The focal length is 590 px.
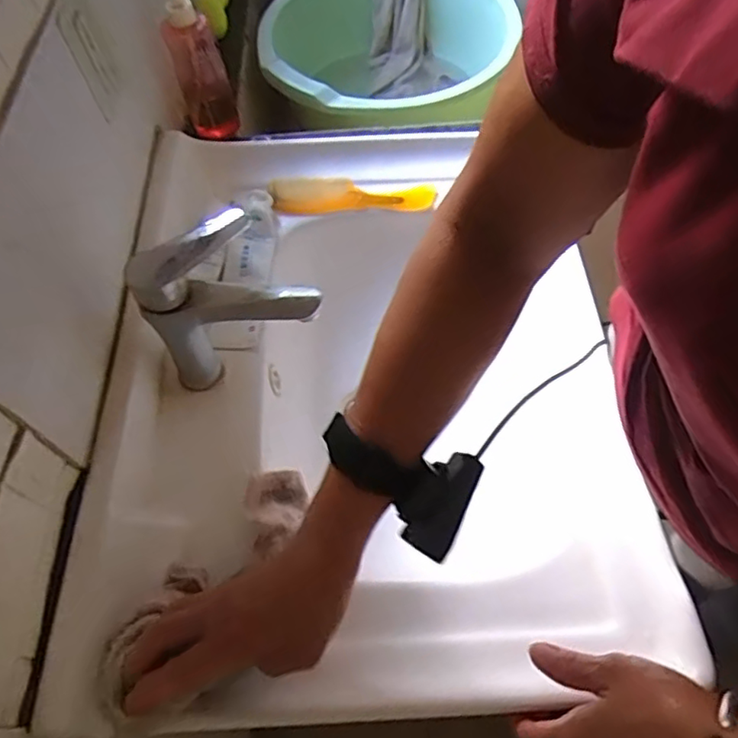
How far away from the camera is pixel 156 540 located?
488 millimetres

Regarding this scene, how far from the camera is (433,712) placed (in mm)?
412

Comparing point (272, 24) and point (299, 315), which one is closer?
point (299, 315)

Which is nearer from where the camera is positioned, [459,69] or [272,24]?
[272,24]

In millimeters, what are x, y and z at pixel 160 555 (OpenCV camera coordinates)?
(-167, 149, 486)

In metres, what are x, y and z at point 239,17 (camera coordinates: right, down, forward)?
(-0.200, -0.544, 0.902)

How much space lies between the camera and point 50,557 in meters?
0.434

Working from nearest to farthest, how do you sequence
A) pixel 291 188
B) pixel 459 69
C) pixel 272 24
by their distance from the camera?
1. pixel 291 188
2. pixel 272 24
3. pixel 459 69

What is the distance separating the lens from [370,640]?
17.72 inches

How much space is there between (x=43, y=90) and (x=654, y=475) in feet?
1.846

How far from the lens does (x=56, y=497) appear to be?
447mm

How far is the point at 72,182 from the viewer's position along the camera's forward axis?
2.006ft

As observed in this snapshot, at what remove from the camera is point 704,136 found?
0.174 meters

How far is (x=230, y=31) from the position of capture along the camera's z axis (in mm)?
893

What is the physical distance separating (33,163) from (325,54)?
24.43 inches

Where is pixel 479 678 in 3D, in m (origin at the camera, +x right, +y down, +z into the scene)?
(0.080, 0.222, 0.429)

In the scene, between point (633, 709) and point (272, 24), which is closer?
point (633, 709)

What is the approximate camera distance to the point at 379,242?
0.675 meters

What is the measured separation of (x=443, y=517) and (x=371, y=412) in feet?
0.270

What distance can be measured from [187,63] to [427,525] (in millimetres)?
587

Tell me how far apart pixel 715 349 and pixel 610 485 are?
13.22 inches

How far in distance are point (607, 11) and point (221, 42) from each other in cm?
81.7

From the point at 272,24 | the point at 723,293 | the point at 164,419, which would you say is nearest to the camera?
the point at 723,293
